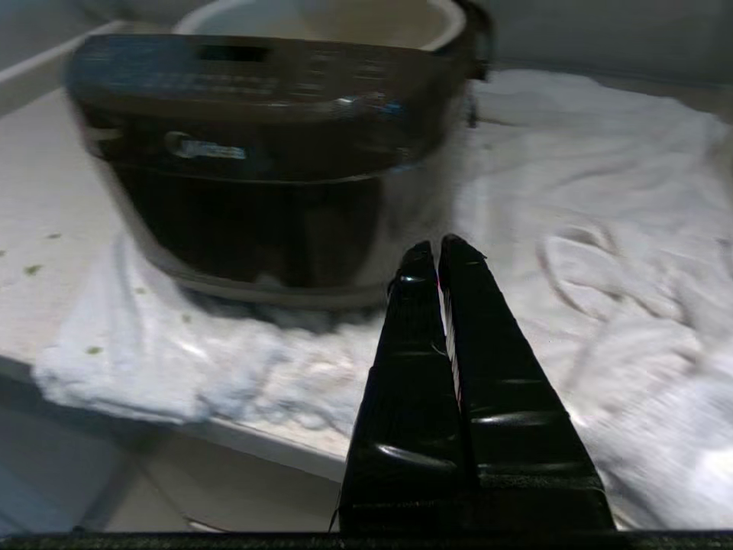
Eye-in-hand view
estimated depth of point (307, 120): 0.251 m
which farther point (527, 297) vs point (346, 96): point (527, 297)
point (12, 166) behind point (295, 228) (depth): 0.298 m
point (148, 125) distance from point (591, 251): 0.339 m
